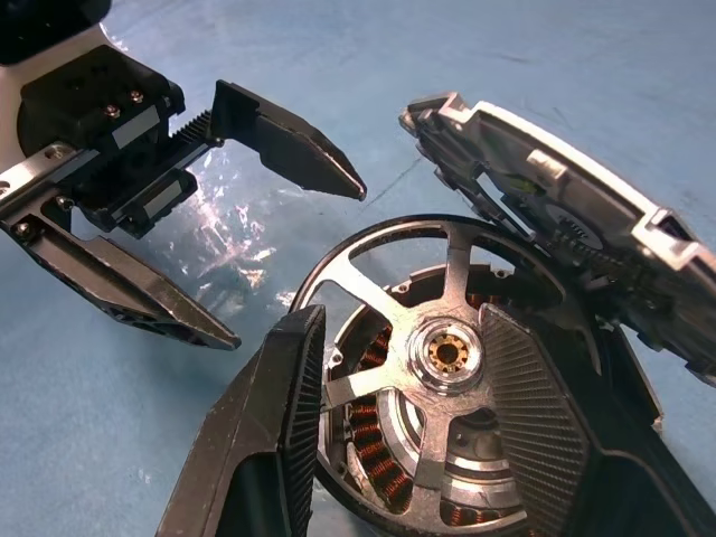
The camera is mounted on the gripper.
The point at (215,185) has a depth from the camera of 28.0 centimeters.
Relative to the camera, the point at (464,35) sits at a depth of 34.7 centimeters.
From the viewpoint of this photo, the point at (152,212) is 17.0 centimeters away.
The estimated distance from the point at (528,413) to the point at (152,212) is 15.1 centimeters.
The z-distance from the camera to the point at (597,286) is 9.7 centimeters.
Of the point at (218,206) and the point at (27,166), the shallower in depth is the point at (27,166).
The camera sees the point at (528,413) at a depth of 7.7 centimeters.
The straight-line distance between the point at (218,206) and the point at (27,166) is 13.8 centimeters.
